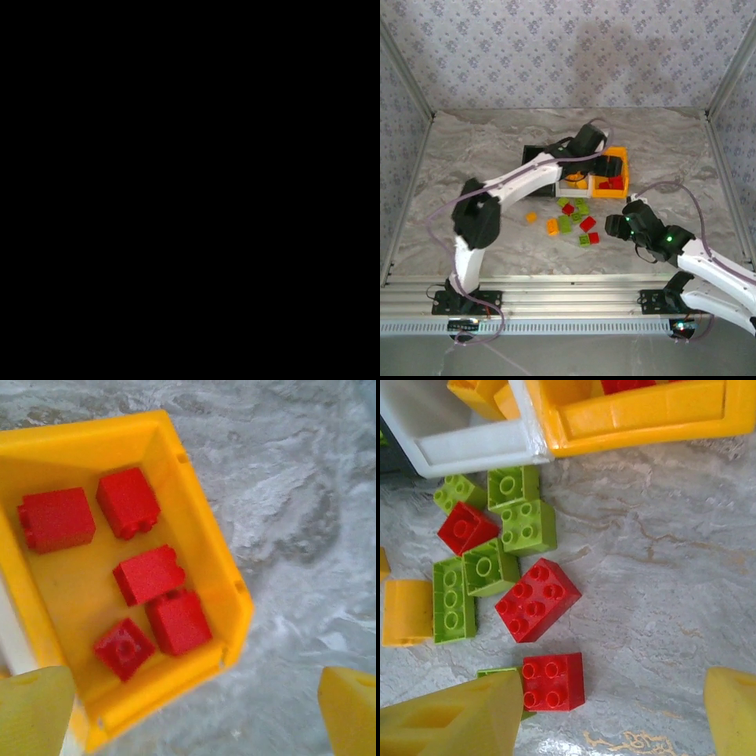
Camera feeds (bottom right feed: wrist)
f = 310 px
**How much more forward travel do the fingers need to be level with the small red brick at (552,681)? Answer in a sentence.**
The forward distance from the fingertips along the gripper's pointing direction to the small red brick at (552,681) is 6.4 centimeters.

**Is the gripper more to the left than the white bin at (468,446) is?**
no

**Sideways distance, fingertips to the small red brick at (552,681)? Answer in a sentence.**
Measured left/right from the fingertips, the small red brick at (552,681) sits 3.4 centimeters left.

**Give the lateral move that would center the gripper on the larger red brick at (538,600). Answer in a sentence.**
The horizontal offset in the image from the tool tip to the larger red brick at (538,600) is 4.6 centimeters left.

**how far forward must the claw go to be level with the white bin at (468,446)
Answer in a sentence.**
The along-axis distance from the fingertips to the white bin at (468,446) works out to 16.0 centimeters.

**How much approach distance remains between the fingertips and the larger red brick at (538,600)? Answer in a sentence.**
In the gripper's forward direction, the gap from the tips to the larger red brick at (538,600) measures 9.7 centimeters.

